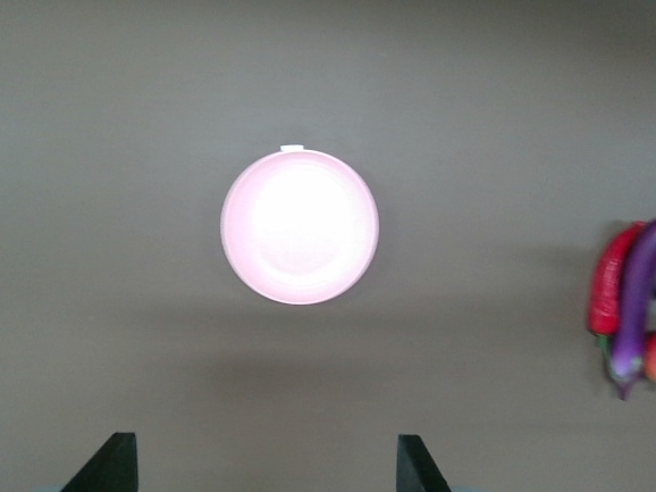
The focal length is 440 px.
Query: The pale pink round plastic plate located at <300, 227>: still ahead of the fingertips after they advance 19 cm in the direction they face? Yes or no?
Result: Yes
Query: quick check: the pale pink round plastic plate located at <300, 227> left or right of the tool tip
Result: Right
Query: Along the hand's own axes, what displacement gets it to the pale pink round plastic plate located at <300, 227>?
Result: 1.5 cm to the right, then 9.1 cm up, then 42.7 cm forward
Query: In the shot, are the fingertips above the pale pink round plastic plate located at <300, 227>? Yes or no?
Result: No
